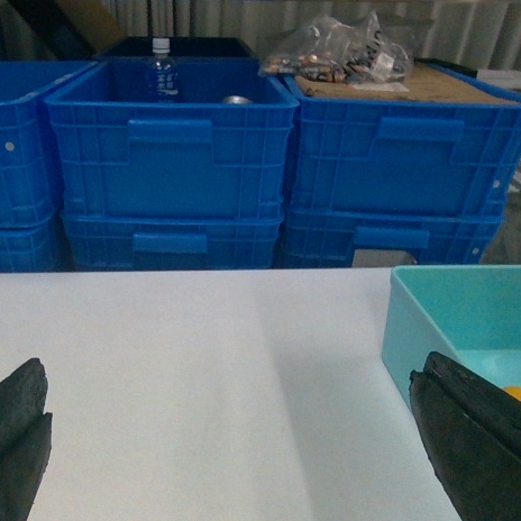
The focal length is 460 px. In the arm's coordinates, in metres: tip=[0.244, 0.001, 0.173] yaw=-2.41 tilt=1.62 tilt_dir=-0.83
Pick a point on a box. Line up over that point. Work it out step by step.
Box: at (421, 318)
Where the gripper would land: below the image
Offset right in the image ≈ 0.178 m
Offset up in the image ≈ 0.228 m
Image right, in the arm's axes = (cos(yaw), sin(yaw)) = (cos(-2.41), sin(-2.41)) = (-0.744, -0.668)
Image up, in the arm's axes = (-sin(yaw), cos(yaw)) = (0.668, -0.744)
Move = offset right × image right + offset up × image up = 0.178 × (-0.744, -0.668) + 0.228 × (0.668, -0.744) = (0.020, -0.289) m
New position = tip + move = (0.244, 0.001) + (0.020, -0.289) = (0.264, -0.288) m
Length of the move = √(0.020² + (-0.289)²) = 0.290 m
Lined up before the move (within 0.02 m)? 0.290 ≥ 0.02, so no
